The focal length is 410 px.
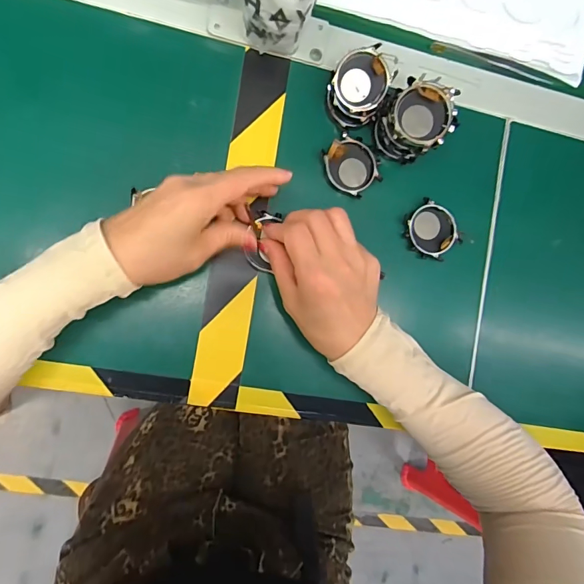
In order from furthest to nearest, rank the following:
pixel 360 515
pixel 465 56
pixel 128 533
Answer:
1. pixel 360 515
2. pixel 128 533
3. pixel 465 56

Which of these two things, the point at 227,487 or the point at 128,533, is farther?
the point at 227,487

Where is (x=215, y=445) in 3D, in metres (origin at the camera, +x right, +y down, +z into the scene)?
(-0.097, 0.194, 0.515)

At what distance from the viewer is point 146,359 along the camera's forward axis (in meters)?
0.324

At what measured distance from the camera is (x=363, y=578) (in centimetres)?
119.4

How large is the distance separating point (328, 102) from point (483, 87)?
160 millimetres

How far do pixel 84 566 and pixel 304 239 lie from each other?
17.36 inches

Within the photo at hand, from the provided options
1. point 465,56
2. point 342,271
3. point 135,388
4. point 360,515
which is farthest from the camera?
point 360,515

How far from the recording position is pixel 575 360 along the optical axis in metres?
0.397

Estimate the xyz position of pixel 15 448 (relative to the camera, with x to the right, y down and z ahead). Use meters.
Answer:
(-0.678, 0.384, 1.001)

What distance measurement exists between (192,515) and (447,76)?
518 millimetres

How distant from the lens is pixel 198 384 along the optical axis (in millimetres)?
328

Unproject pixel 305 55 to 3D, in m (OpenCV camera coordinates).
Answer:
(0.012, -0.205, 0.353)

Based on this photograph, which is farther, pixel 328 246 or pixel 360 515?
pixel 360 515

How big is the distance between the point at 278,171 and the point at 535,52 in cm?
30.7

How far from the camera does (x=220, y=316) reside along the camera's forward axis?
0.333m

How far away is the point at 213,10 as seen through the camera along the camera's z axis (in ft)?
1.111

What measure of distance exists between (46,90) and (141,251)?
24.4 centimetres

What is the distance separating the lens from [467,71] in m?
0.386

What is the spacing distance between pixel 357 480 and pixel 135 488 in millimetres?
861

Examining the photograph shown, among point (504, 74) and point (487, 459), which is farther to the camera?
point (504, 74)

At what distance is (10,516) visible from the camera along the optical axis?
3.282ft

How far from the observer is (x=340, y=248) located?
0.969 feet
